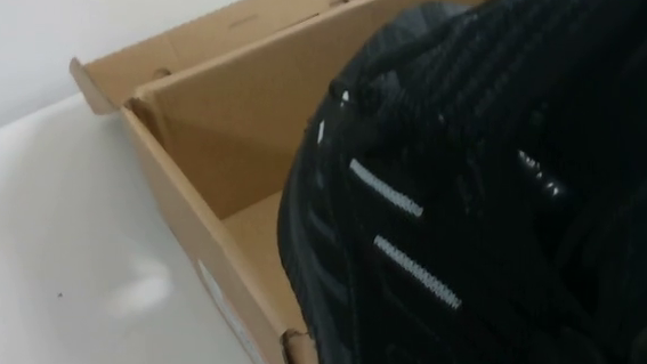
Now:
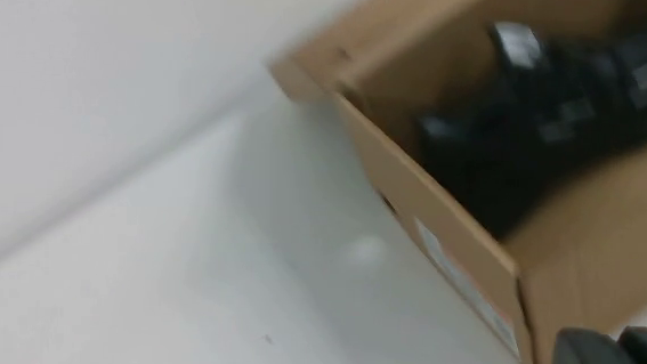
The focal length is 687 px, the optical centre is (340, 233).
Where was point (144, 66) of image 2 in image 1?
out of view
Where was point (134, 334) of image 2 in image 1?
out of view
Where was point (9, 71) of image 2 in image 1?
out of view
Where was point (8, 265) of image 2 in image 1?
out of view
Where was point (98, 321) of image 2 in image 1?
out of view
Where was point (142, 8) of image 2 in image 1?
out of view
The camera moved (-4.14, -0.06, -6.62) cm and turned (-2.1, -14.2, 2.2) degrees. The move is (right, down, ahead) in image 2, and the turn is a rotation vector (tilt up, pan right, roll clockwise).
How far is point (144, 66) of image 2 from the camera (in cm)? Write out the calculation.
Match in image 1: out of view, so can't triangulate
Depth by eye ≈ 65.5 cm
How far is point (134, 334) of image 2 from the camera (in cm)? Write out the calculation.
Match in image 1: out of view, so can't triangulate
Depth by eye ≈ 63.0 cm
